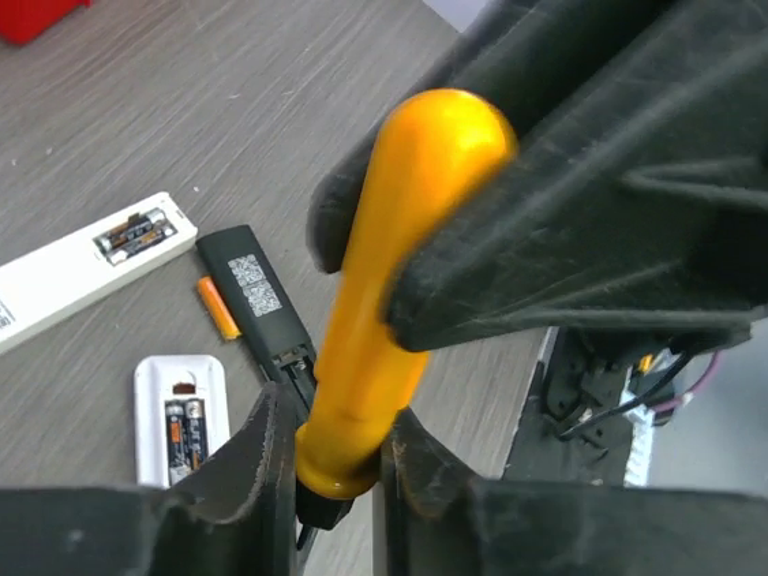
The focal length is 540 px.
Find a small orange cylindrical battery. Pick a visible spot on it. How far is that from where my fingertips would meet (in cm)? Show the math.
Where the fingertips would meet: at (335, 396), depth ≈ 14.9 cm
Small orange cylindrical battery: at (217, 307), depth ≈ 32.9 cm
Forward = object depth - fingertip depth = 32.9 - 14.9 = 18.0 cm
Right of the fingertips ≈ -7.7 cm
Down from the fingertips ≈ -3.2 cm
Straight-line distance = √(forward² + right² + down²) = √(18.0² + (-7.7)² + (-3.2)²) = 19.8 cm
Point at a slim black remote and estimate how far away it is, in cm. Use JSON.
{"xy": [258, 290], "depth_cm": 34.1}
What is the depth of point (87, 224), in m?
0.32
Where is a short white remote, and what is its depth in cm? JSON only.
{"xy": [180, 389], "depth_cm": 29.5}
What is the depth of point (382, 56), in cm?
50.6
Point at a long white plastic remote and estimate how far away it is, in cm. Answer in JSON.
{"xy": [34, 292], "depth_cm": 27.7}
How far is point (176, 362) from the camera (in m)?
0.30
